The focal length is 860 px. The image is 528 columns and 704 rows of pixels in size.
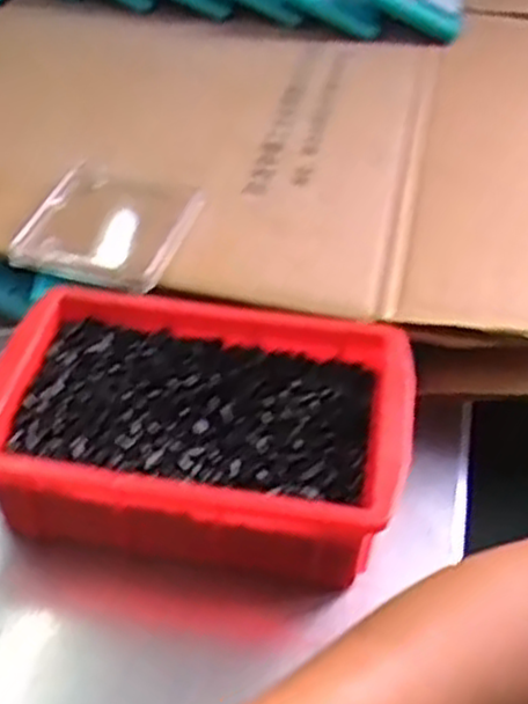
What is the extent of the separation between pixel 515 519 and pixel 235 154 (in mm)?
958

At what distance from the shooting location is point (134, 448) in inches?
16.68

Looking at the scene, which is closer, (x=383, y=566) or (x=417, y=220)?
(x=383, y=566)

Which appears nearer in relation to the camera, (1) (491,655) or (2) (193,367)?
(1) (491,655)

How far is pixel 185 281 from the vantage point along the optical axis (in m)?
0.493

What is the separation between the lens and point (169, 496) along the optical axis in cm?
38.1

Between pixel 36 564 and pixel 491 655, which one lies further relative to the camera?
pixel 36 564

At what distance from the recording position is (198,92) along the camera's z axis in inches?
23.83

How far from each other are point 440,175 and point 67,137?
248 millimetres

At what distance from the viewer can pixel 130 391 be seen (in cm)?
44.5

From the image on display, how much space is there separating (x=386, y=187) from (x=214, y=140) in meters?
0.116

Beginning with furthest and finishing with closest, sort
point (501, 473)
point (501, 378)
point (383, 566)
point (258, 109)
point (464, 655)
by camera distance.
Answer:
1. point (501, 473)
2. point (258, 109)
3. point (501, 378)
4. point (383, 566)
5. point (464, 655)

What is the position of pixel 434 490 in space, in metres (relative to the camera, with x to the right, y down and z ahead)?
(0.093, 0.076, 0.471)

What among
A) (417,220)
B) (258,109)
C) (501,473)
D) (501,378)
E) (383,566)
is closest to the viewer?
(383,566)

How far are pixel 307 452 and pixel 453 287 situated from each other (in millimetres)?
138

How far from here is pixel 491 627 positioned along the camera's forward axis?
0.300 m

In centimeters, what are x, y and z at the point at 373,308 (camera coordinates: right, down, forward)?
(6.1, -2.4, 49.0)

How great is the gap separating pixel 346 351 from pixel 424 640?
0.666 ft

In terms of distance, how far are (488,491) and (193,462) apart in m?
1.029

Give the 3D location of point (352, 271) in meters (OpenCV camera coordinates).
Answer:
(0.051, -0.046, 0.511)

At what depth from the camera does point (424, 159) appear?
0.603 metres

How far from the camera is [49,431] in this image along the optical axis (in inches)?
16.68

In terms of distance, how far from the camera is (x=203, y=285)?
0.495 m
